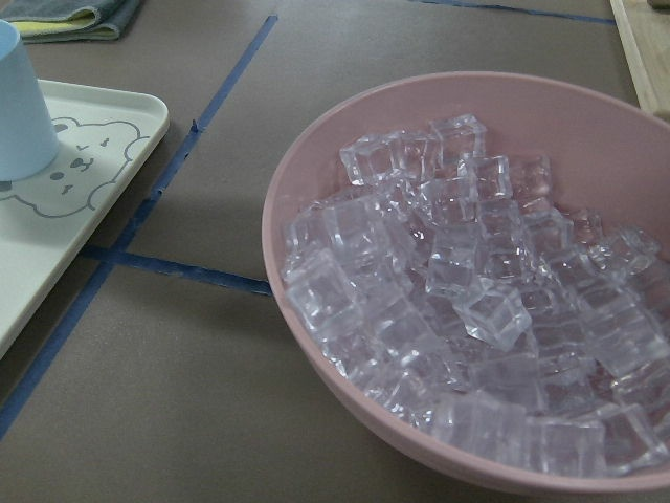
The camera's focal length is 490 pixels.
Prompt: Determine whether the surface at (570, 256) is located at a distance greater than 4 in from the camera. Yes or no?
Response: Yes.

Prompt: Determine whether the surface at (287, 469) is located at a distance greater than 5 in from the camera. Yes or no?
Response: Yes.

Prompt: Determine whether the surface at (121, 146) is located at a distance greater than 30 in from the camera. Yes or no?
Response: No.

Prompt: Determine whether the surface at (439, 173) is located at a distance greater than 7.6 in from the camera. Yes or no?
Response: Yes.

